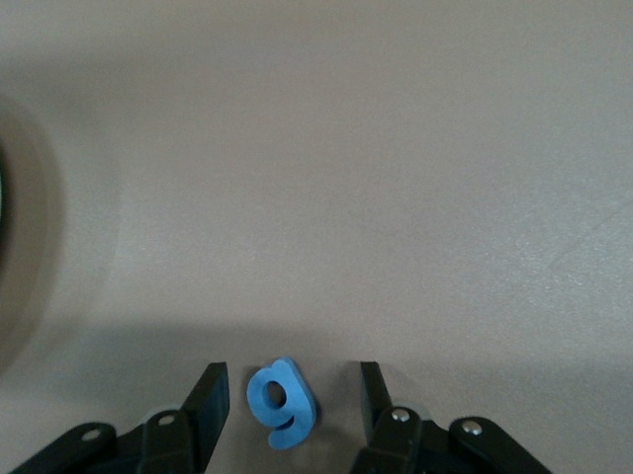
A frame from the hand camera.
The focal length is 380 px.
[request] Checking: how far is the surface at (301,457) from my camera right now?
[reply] 6.3 inches
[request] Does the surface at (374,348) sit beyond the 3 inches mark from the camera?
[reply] yes
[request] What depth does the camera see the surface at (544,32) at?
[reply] 6.9 inches
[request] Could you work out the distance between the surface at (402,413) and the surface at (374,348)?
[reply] 2.0 inches
